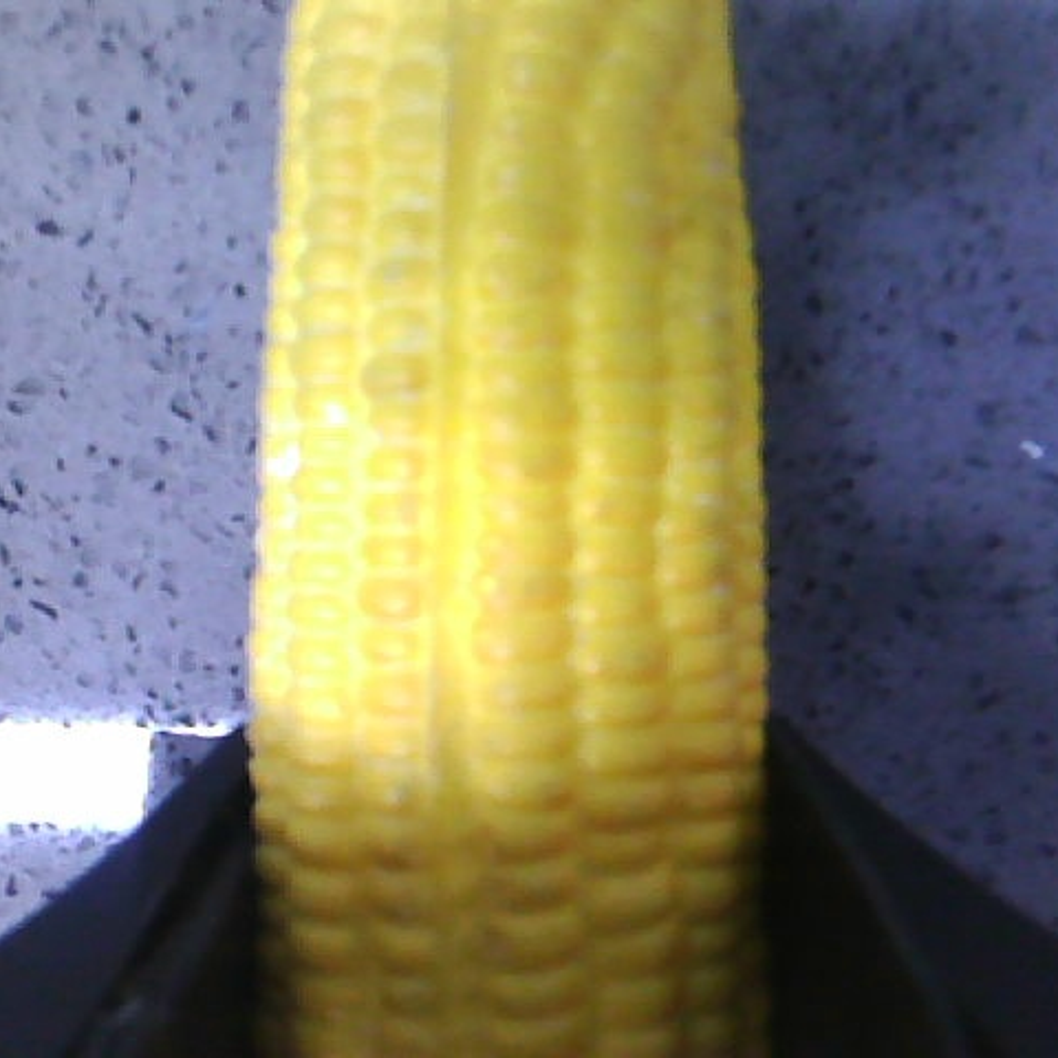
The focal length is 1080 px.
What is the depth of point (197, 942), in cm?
7.5
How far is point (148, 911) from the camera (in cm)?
7.3
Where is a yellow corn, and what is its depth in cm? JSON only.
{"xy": [505, 644], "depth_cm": 8.0}
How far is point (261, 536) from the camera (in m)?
0.09
